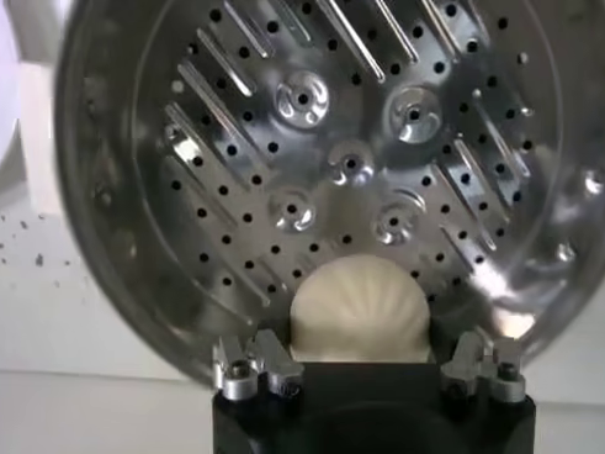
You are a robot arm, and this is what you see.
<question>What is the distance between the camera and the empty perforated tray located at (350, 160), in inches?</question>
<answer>It's about 10.7in away.</answer>
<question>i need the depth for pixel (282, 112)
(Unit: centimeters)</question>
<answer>Its depth is about 26.2cm.</answer>
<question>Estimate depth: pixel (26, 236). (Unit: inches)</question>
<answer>Roughly 18.3in.</answer>
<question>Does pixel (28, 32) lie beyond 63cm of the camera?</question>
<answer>No</answer>
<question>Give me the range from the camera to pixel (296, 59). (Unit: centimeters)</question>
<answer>Depth: 25.0cm.</answer>
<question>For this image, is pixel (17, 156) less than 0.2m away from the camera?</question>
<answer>No</answer>
